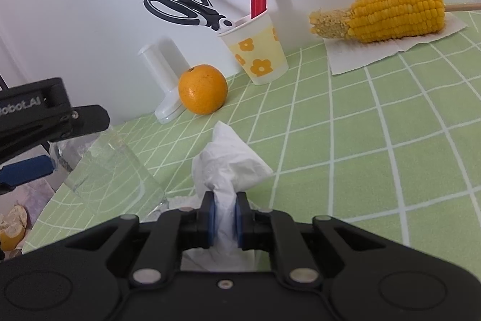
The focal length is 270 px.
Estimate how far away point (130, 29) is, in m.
0.416
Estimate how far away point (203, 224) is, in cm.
9.2
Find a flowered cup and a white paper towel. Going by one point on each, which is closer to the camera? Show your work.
Flowered cup: pixel (254, 44), depth ≈ 28.7 cm
White paper towel: pixel (346, 55), depth ≈ 25.8 cm
Compare the depths: 25.8 < 28.7
Answer: white paper towel
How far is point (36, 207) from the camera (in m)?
0.555
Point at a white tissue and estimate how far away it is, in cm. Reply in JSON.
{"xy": [228, 168], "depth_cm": 13.0}
